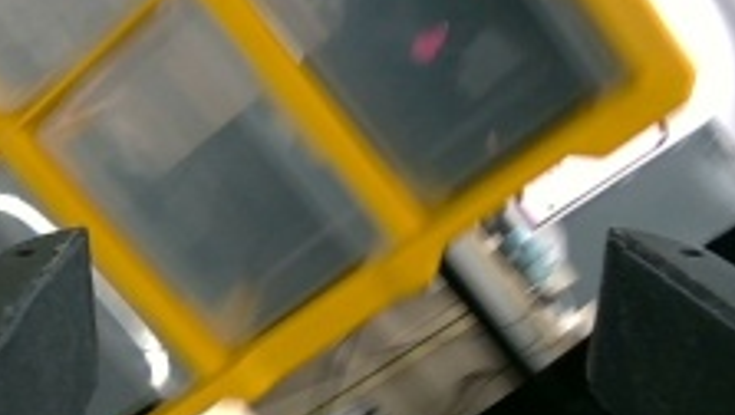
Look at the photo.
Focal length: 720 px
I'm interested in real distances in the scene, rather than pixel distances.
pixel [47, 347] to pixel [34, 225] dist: 19.8 cm
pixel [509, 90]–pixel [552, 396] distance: 109.2 cm
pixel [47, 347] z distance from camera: 7.9 cm
